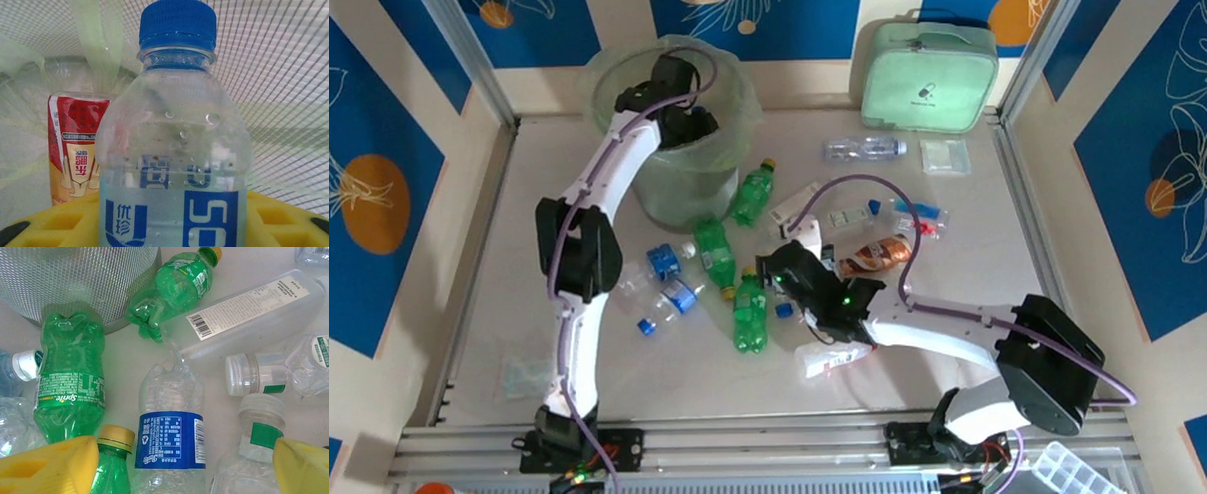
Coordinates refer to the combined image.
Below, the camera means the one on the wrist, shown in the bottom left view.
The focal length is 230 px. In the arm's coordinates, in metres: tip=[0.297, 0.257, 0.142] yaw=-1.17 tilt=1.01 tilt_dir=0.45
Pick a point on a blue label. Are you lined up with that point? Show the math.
Blue label: at (171, 428)
Where the gripper would land if lowered straight down: (192, 471)
Gap right in the picture ≈ -0.015 m
Gap up in the picture ≈ 0.029 m
Picture right, in the arm's axes = (cos(yaw), sin(yaw)) = (cos(-1.17), sin(-1.17)) = (0.390, -0.921)
Picture up, in the arm's axes = (-sin(yaw), cos(yaw)) = (0.921, 0.390)
Move = gap right × picture right + gap up × picture up = -0.015 × (0.390, -0.921) + 0.029 × (0.921, 0.390) = (0.021, 0.025) m
New position = tip + move = (0.297, 0.257) + (0.021, 0.025) = (0.318, 0.282) m
Distance to move = √(0.021² + 0.025²) = 0.033 m
Lined up (within 0.02 m)? 0.033 ≥ 0.02, so no
